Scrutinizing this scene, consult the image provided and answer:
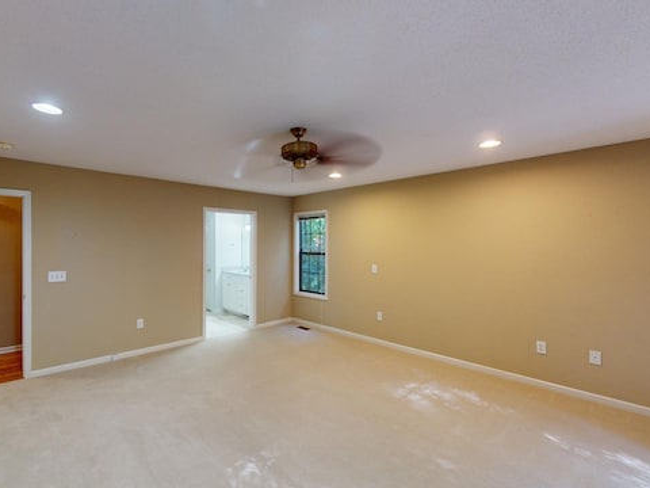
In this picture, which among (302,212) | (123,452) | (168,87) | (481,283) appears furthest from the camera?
(302,212)

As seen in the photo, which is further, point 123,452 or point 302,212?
point 302,212

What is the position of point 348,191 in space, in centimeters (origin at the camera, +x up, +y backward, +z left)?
(82, -553, -34)

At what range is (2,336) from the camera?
4.21 m

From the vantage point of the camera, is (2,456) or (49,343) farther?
(49,343)

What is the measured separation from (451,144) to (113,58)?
2712mm

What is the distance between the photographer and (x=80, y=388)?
325 centimetres

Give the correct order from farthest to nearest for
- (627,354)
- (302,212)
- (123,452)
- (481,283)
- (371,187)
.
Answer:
(302,212) → (371,187) → (481,283) → (627,354) → (123,452)

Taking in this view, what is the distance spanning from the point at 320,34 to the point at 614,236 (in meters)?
3.36

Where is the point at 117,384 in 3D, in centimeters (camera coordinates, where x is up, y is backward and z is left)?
(-144, -339, 214)

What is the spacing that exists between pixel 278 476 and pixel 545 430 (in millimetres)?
2145

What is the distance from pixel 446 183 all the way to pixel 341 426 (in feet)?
10.0

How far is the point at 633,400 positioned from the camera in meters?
3.38

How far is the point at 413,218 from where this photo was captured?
15.7 feet

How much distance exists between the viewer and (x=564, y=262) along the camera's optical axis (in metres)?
3.71

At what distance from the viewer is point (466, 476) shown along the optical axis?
2309 mm

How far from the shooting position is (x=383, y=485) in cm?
216

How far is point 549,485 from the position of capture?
2.27 m

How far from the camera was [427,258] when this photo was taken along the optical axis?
4.69 m

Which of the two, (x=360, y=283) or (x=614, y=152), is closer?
(x=614, y=152)

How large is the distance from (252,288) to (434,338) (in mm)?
2898

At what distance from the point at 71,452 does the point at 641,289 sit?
15.5 feet

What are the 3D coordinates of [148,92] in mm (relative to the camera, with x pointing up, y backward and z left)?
(897, -1977, 1054)
